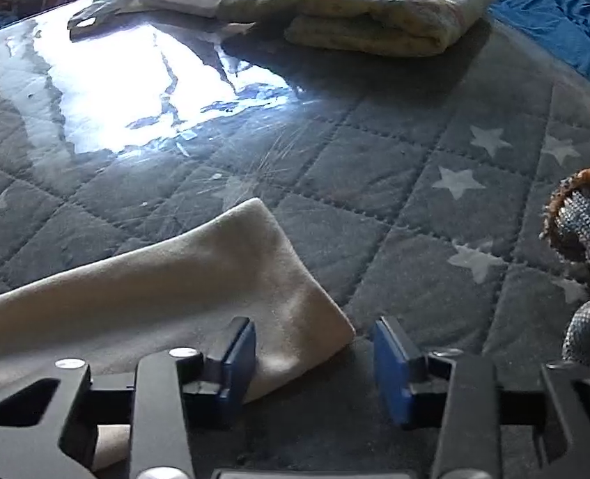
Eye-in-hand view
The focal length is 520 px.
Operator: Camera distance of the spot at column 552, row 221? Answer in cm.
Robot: Looks like 16.5 centimetres.
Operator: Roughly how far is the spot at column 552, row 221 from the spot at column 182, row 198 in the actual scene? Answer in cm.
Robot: ~16.4 centimetres
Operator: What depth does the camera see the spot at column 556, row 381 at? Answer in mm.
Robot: It's 80 millimetres away.
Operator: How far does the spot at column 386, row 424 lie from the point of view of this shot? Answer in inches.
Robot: Close to 6.0 inches.
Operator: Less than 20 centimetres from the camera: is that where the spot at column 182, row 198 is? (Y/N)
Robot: N
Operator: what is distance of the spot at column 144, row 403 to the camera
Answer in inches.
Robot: It's 3.1 inches away.
